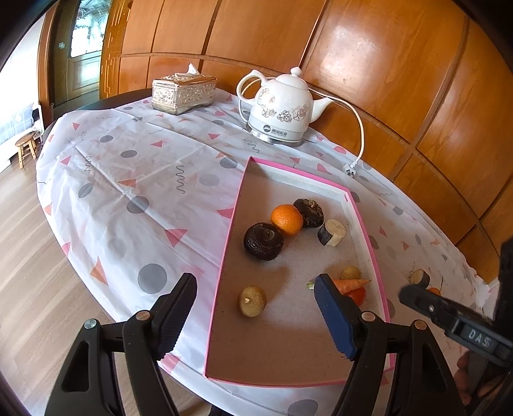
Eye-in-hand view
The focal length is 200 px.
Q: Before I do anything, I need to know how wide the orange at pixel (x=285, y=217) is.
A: about 1.5 in
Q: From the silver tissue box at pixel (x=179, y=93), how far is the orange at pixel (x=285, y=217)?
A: about 17.0 in
